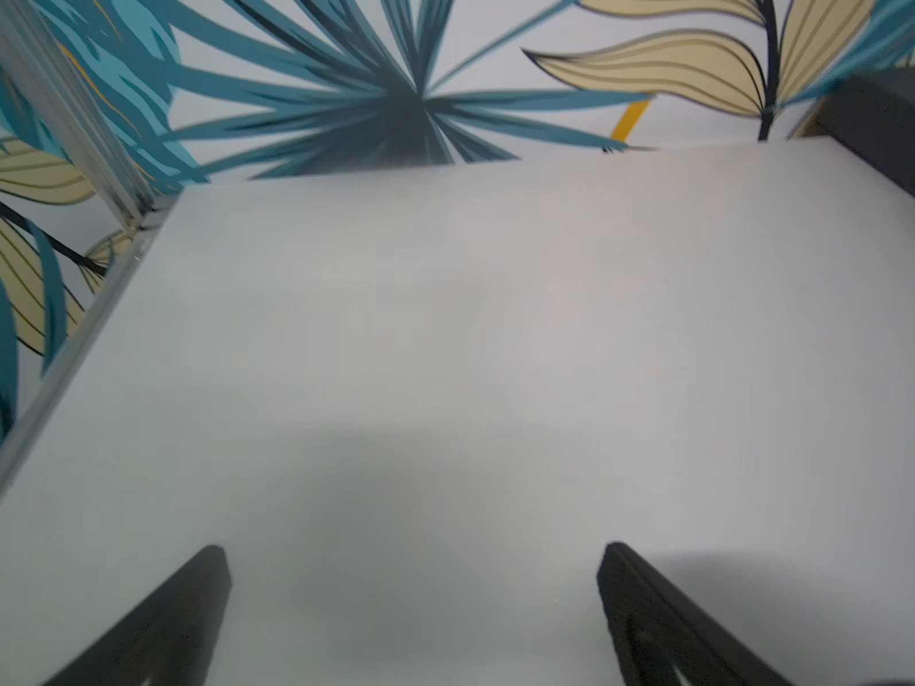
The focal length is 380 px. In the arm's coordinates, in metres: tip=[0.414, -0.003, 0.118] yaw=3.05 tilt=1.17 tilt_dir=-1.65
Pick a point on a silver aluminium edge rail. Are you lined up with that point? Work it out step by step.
Silver aluminium edge rail: pixel (42, 393)
Where the gripper would land if lowered vertically: (420, 615)
Offset right in the picture ≈ -0.275 m
Offset up in the picture ≈ 0.130 m
Picture right, in the arm's axes = (cos(yaw), sin(yaw)) = (cos(3.05), sin(3.05)) = (-0.996, 0.091)
Picture up, in the arm's axes = (-sin(yaw), cos(yaw)) = (-0.091, -0.996)
Move = offset right · picture right + offset up · picture up = -0.275 · (-0.996, 0.091) + 0.130 · (-0.091, -0.996) = (0.262, -0.155) m
Target = tip + move = (0.414, -0.003) + (0.262, -0.155) = (0.676, -0.158) m
Distance to move = √(0.262² + (-0.155)²) = 0.304 m
Lined up (within 0.02 m)? 0.304 ≥ 0.02, so no
